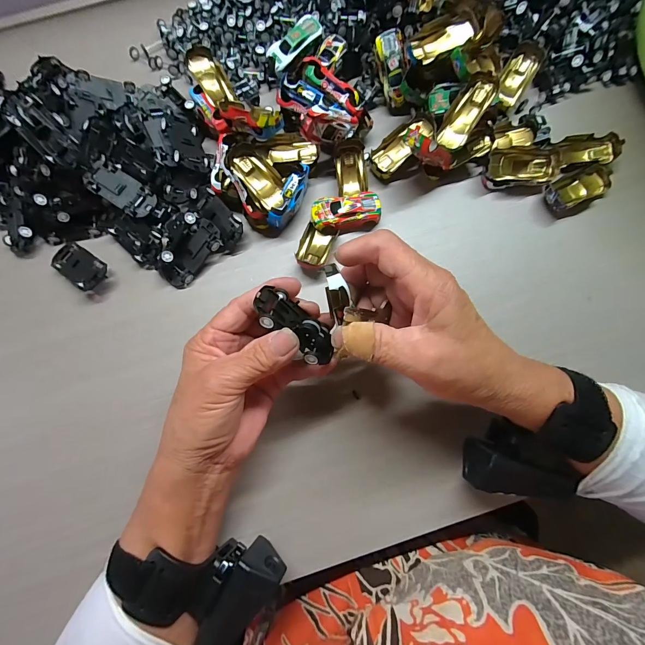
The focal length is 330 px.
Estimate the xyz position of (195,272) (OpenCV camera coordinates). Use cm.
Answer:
(-11.4, -4.5, 29.3)

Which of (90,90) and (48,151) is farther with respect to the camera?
(90,90)

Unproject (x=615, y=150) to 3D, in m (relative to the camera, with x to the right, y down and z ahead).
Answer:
(0.279, -0.164, 0.310)

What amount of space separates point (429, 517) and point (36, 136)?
44.2 cm

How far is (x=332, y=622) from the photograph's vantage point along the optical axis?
10.00 inches

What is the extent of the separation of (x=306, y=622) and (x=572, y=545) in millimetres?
530

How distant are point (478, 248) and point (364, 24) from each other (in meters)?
0.249

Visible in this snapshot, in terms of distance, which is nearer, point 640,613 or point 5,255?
point 640,613

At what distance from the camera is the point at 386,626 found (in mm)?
198

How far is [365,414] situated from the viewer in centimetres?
27.4

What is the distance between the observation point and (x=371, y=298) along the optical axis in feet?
0.736

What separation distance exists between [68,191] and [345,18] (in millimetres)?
309

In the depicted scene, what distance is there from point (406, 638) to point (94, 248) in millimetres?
380

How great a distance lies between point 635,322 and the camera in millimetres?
291

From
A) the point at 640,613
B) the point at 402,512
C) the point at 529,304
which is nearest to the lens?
the point at 640,613

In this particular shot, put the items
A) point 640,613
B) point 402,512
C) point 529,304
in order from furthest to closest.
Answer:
point 529,304, point 402,512, point 640,613

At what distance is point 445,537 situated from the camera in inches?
11.01

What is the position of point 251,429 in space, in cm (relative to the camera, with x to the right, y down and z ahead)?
(-4.8, 7.2, 21.9)

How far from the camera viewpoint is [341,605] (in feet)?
0.853

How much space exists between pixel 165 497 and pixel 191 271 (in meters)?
0.181

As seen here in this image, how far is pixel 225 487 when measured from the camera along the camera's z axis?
21.8 cm

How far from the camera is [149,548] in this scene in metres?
0.194

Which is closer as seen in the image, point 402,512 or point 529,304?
point 402,512
